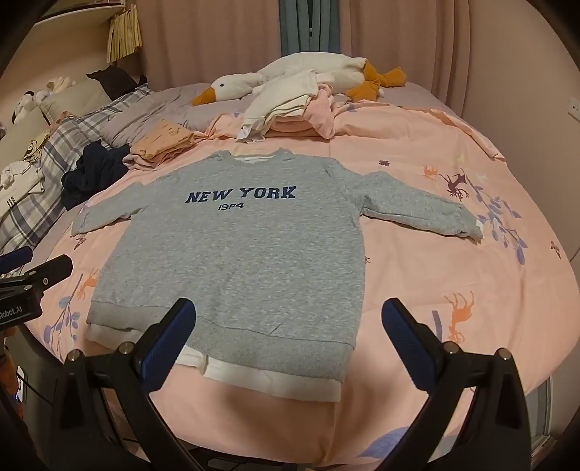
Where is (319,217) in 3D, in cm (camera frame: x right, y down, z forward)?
(4.6, -3.2, 35.4)

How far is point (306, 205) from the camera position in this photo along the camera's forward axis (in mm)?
376

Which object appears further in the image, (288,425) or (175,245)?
(175,245)

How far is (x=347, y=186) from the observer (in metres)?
0.396

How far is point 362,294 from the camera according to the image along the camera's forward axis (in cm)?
25.6

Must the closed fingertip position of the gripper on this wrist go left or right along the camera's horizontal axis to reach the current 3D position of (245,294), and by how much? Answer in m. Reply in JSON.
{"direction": "left", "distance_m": 0.056}

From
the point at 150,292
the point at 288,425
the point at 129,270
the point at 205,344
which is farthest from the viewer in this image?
the point at 129,270

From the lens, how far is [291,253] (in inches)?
11.94

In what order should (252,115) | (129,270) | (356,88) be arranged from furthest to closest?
1. (356,88)
2. (252,115)
3. (129,270)

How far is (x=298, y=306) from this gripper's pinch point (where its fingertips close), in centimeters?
12.5

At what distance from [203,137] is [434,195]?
692mm

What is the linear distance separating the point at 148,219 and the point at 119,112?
0.866 metres

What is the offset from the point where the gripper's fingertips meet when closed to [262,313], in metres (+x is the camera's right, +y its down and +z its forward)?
(-0.033, 0.050, 0.112)

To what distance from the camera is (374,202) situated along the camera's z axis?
347mm

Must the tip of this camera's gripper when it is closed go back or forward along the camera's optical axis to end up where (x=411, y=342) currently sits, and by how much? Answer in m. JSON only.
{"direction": "back", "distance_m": 0.056}

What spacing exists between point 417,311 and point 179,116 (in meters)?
0.938

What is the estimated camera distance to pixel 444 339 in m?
0.201

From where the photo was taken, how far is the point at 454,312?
0.223m

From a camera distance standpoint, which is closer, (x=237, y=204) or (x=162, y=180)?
(x=237, y=204)

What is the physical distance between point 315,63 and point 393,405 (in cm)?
102.6

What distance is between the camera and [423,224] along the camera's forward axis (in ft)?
1.058

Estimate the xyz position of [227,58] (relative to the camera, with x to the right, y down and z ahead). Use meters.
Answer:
(-0.411, -1.151, 1.048)

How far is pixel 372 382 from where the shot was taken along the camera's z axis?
18.6 centimetres

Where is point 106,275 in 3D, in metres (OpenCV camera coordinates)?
(-0.325, 0.068, 0.287)

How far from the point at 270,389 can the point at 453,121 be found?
0.876 meters

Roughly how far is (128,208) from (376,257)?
511 mm

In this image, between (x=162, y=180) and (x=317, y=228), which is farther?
(x=162, y=180)
